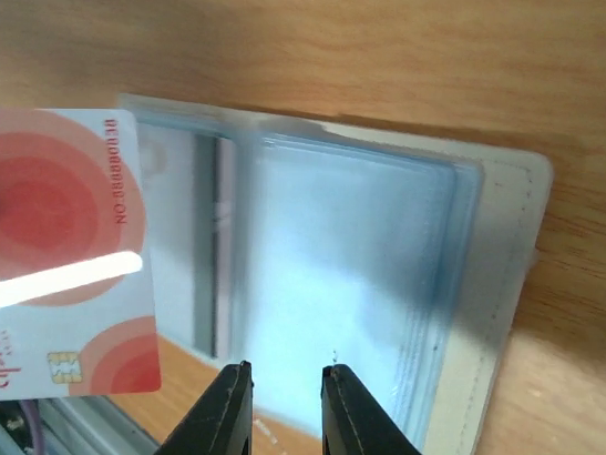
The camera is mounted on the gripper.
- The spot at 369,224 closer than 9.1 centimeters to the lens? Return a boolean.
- False
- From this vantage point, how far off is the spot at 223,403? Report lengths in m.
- Around 0.073 meters.
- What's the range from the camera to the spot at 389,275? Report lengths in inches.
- Around 4.6 inches.
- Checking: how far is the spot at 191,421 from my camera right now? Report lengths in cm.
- Around 6.7 centimeters.
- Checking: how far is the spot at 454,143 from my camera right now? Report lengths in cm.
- Around 10.4 centimeters.
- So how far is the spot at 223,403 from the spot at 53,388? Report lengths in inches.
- Around 3.2 inches.
